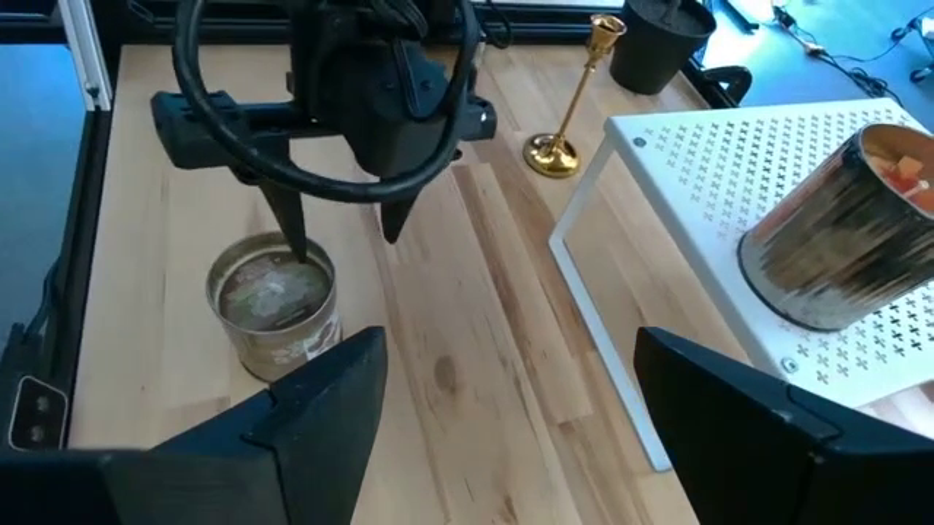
Question: Is the tin @ (278, 309) less than 30 cm away from the gripper tips or not?
Answer: Yes

